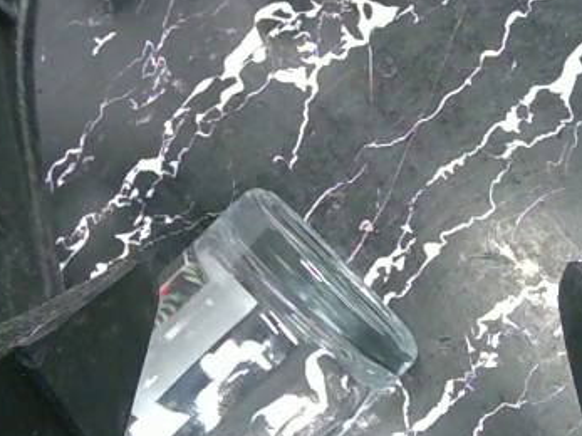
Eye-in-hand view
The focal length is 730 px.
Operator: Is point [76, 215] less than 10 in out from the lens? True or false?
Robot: false
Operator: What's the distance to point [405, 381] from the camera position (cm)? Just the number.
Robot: 31.3
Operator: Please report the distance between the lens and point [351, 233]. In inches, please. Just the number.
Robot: 13.2
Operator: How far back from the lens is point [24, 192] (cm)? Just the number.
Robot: 17.0
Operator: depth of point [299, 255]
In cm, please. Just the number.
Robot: 33.8
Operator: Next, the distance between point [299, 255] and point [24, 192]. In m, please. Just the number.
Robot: 0.181
